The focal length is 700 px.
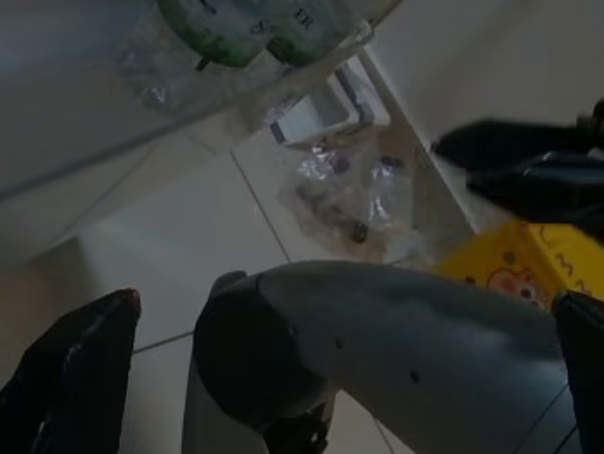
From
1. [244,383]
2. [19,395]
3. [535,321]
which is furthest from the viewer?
[244,383]

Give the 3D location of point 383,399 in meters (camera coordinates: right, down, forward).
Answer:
(0.037, 0.079, 0.316)

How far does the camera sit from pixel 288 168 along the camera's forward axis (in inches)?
39.76

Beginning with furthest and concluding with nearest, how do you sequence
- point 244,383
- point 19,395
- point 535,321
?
point 244,383 → point 535,321 → point 19,395

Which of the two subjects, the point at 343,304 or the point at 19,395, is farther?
the point at 343,304

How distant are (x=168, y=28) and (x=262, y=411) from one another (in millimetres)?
209

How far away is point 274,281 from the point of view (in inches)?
14.63

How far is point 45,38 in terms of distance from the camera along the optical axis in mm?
368

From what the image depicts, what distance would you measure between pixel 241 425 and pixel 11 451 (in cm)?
34.0

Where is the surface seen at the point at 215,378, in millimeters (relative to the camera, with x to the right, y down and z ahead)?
(-50, 87, 396)

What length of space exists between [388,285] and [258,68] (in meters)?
0.134

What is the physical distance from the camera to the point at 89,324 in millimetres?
92

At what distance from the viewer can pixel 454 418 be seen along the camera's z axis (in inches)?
10.94

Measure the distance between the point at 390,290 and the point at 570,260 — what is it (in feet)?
2.023

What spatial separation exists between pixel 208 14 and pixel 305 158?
2.326 ft

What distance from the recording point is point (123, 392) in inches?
3.95

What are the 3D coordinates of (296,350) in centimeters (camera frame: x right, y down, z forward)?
(-0.3, 6.5, 36.3)

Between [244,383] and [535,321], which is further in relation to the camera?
[244,383]

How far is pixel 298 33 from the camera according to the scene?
0.358 meters

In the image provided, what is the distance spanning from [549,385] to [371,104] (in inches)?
37.00

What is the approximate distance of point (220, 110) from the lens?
381 mm

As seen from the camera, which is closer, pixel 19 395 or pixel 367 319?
pixel 19 395

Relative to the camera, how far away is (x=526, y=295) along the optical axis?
0.883 metres
